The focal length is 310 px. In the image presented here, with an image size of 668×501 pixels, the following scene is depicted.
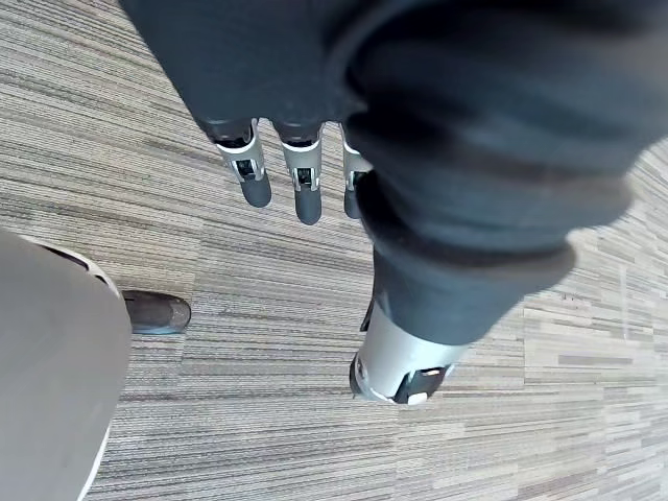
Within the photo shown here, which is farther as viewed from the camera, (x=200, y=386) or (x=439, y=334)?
(x=200, y=386)

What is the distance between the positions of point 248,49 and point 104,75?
0.64 meters

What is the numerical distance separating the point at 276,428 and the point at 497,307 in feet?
2.11

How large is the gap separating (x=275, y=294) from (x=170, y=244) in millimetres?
205

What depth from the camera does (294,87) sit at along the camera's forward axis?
0.07m

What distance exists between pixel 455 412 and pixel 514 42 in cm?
94.4

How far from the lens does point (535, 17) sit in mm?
37

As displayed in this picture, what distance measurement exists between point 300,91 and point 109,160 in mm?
587

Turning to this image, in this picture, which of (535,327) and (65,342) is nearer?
(65,342)

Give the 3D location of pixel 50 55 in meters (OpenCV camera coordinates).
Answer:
(-0.461, -0.323, 0.477)

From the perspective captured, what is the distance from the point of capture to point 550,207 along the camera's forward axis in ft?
0.17

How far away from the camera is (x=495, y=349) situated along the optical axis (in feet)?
3.05

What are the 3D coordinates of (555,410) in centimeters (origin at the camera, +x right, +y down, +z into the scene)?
(72.3, 50.9, 106.4)

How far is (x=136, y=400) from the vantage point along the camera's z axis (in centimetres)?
50.0

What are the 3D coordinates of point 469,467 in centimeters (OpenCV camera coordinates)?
(33.8, 55.3, 84.1)

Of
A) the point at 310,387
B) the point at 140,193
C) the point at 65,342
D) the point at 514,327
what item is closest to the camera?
the point at 65,342

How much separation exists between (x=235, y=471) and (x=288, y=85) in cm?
67.2

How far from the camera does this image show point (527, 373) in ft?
3.29

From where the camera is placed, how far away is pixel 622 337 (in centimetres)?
136.1

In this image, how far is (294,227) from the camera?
2.126ft

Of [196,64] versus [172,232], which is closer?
[196,64]

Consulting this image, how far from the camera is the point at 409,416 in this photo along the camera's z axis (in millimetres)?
756

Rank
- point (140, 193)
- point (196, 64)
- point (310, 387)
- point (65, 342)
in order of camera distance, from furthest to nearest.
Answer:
point (310, 387), point (140, 193), point (65, 342), point (196, 64)
